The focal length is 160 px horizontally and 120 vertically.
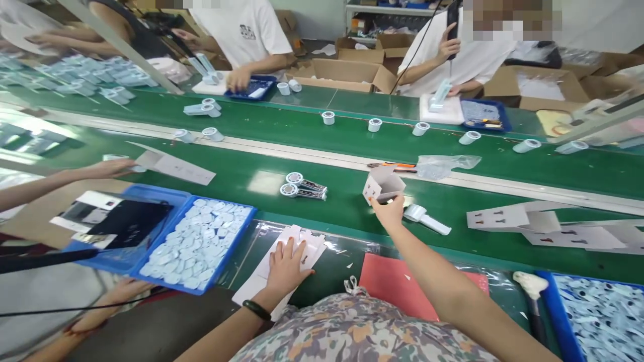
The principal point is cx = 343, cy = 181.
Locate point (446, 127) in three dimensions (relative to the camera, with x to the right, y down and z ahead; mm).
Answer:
(500, -347, 775)

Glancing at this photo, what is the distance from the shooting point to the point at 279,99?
922mm

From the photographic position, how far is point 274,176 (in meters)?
0.741

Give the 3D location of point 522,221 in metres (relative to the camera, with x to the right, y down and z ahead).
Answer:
(0.443, 0.134, 0.394)

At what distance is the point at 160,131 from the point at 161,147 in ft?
0.498

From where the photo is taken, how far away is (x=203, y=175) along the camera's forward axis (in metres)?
0.613

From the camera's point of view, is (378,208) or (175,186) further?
(175,186)

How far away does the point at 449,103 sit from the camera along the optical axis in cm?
83.4

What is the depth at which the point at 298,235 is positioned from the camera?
52.9cm

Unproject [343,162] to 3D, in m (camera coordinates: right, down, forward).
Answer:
(0.001, -0.101, 0.650)

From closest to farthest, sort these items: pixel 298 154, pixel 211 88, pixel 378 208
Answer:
1. pixel 378 208
2. pixel 298 154
3. pixel 211 88

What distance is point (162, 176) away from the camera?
715mm

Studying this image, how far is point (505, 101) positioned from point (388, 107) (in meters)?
0.792

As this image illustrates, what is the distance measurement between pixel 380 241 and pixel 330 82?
1.112 metres

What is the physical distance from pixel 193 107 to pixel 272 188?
2.275 ft

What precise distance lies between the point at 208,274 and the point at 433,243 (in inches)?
28.23

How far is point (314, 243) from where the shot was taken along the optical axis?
515mm

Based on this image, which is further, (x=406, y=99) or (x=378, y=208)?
(x=406, y=99)

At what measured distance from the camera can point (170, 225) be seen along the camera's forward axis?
0.544 m

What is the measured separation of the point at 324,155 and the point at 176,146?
2.101 feet

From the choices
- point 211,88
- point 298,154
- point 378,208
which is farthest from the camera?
point 211,88

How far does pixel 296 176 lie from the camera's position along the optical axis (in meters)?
0.590
